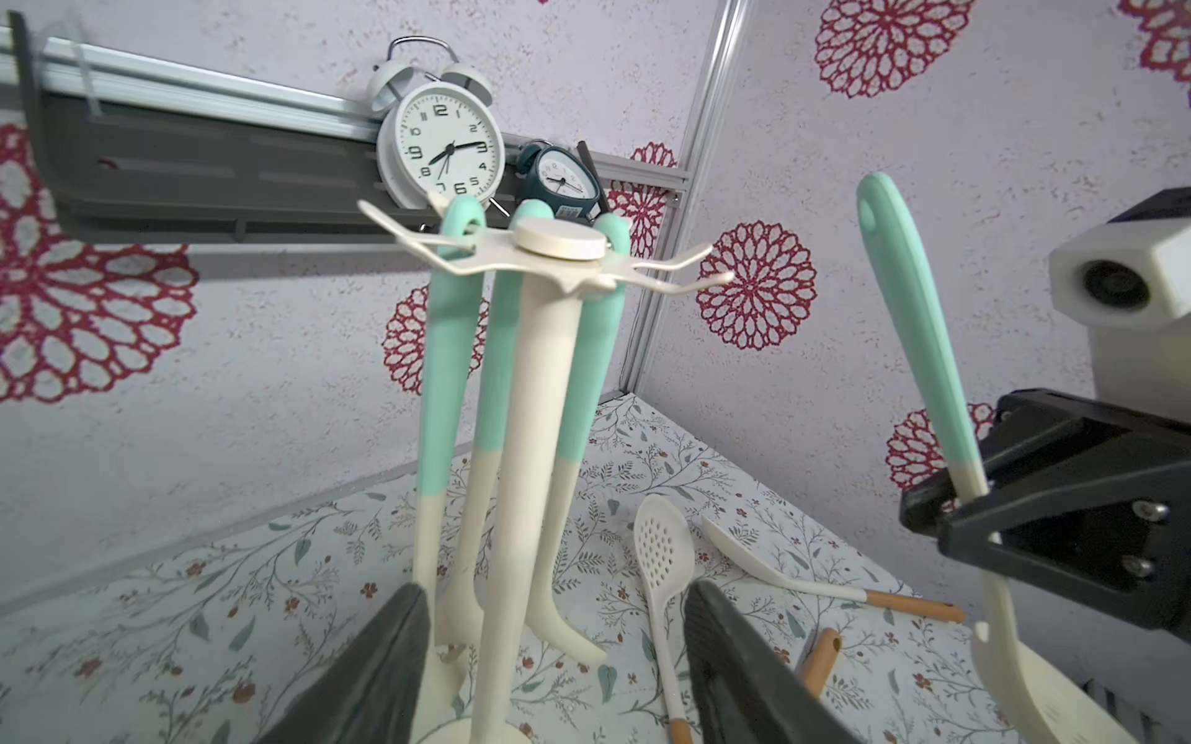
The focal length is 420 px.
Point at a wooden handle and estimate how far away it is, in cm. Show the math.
Location: (912, 606)
Edge pixels: (868, 596), (964, 616)
Apparent size = sqrt((964 - 868)^2 + (616 - 596)^2) = 98 px
Physical size ≈ 13.0 cm
Distance = focal length * physical size / apparent size = 420 * 13.0 / 98 = 55.7 cm
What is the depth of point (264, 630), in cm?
39.0
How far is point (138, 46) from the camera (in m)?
0.291
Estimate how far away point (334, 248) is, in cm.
43.9
